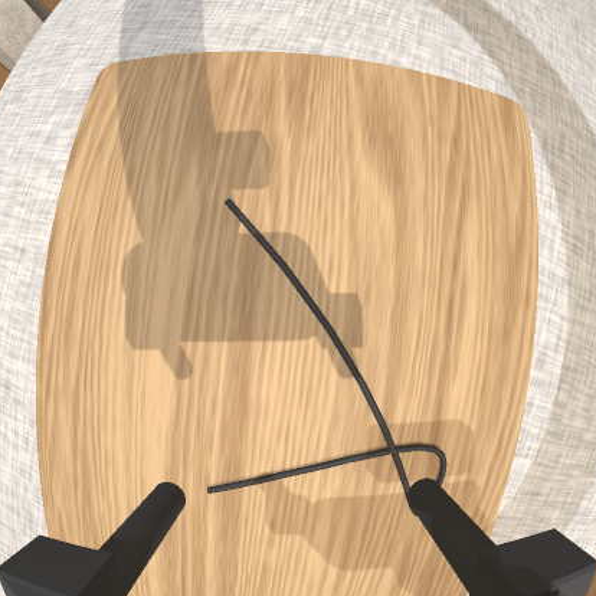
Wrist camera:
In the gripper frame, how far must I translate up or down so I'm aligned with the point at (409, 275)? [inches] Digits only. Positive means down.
-3.9

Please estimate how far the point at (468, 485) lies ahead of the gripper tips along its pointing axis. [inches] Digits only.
4.0

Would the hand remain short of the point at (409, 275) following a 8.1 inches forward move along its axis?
no

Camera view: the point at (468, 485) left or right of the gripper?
right

